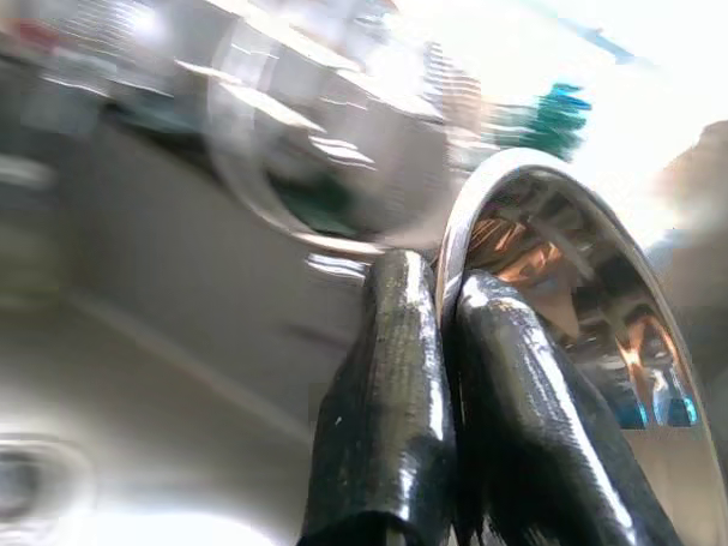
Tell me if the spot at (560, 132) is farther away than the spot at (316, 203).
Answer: nope
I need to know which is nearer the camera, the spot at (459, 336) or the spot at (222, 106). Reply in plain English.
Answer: Measured from the camera, the closer of the spot at (459, 336) and the spot at (222, 106) is the spot at (459, 336).
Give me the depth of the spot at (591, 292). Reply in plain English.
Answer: The z-distance from the camera to the spot at (591, 292) is 6.7 inches.
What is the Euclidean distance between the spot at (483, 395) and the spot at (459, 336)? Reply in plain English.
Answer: Measured in 3D, the distance from the spot at (483, 395) to the spot at (459, 336) is 0.5 inches.
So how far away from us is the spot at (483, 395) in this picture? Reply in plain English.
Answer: The depth of the spot at (483, 395) is 2.6 inches.
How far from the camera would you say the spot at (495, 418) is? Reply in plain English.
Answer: The depth of the spot at (495, 418) is 2.5 inches.
